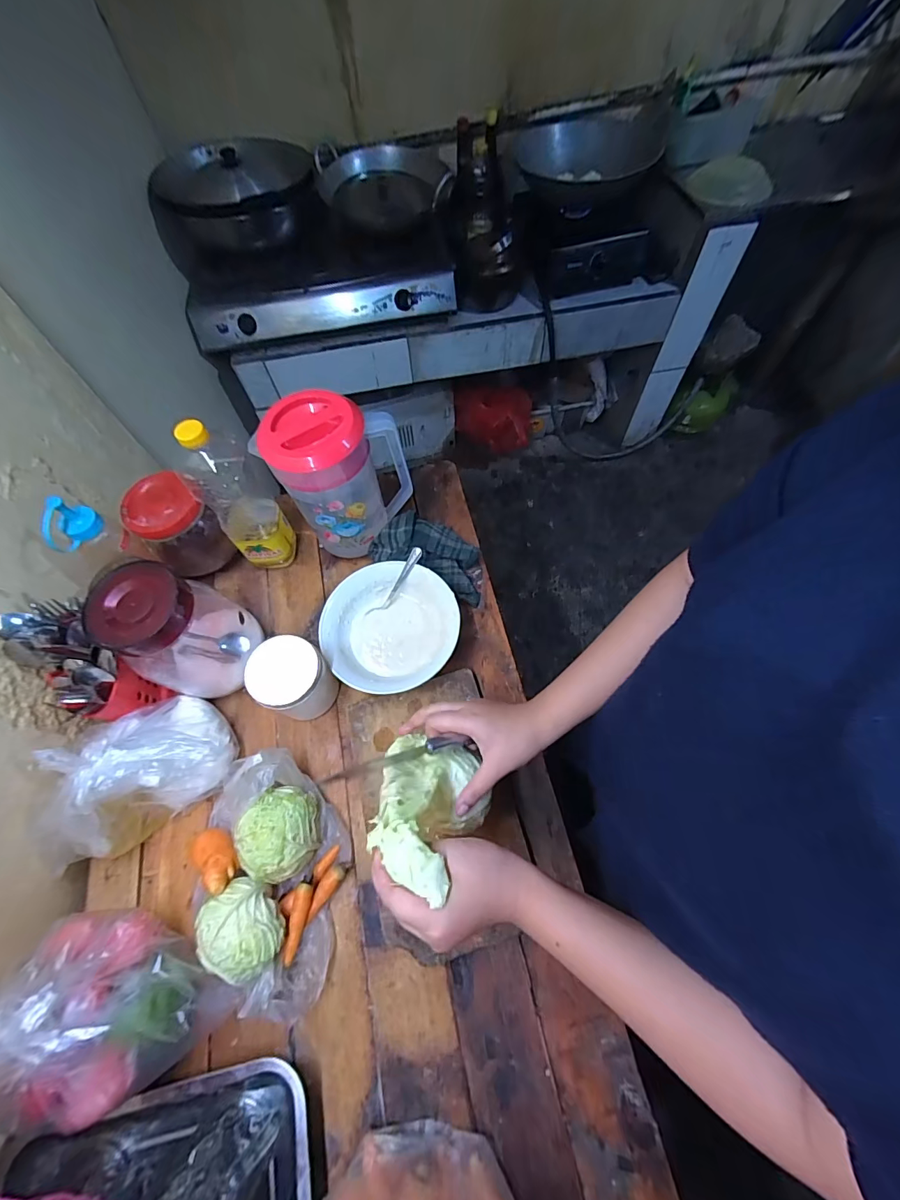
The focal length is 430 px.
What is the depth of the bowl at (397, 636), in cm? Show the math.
Edges: (318, 628), (460, 628)
True span: about 19.9 cm
Span in pixels = 460 - 318 = 142 px
Depth = focal length * true span / span in pixels = 430 * 19.9 / 142 = 60.3 cm
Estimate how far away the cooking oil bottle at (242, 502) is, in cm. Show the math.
Edges: (188, 419), (285, 567)
True span: about 24.2 cm
Span in pixels = sqrt((285 - 188)^2 + (567 - 419)^2) = 177 px
Depth = focal length * true span / span in pixels = 430 * 24.2 / 177 = 58.8 cm
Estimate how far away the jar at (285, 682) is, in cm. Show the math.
Edges: (244, 683), (338, 683)
True span: about 12.4 cm
Span in pixels = 338 - 244 = 94 px
Depth = focal length * true span / span in pixels = 430 * 12.4 / 94 = 56.7 cm
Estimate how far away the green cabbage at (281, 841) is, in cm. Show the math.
Edges: (276, 785), (276, 885)
True span: about 11.7 cm
Span in pixels = 885 - 785 = 100 px
Depth = focal length * true span / span in pixels = 430 * 11.7 / 100 = 50.3 cm
